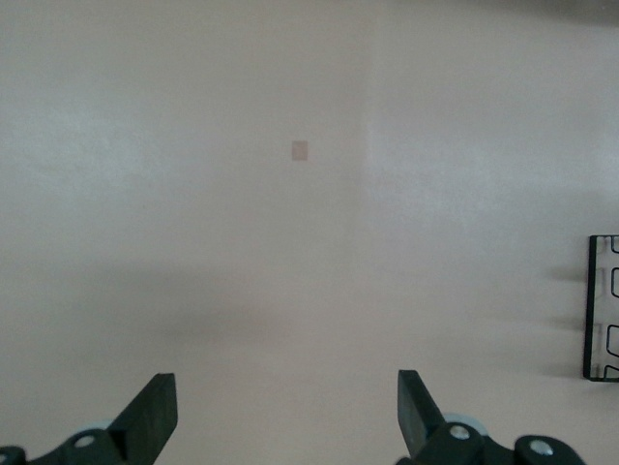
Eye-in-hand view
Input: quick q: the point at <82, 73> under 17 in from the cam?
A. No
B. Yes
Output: A. No
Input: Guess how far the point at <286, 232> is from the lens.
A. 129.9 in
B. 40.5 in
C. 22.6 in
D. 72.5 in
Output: C. 22.6 in
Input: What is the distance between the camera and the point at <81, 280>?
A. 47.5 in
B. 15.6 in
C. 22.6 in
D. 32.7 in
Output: C. 22.6 in
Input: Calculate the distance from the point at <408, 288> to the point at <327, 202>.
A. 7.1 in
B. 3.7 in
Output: A. 7.1 in
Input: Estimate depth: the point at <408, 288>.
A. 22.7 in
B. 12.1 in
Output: A. 22.7 in
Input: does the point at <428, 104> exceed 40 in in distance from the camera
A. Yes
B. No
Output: B. No
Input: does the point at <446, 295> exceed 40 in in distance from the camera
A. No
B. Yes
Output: A. No
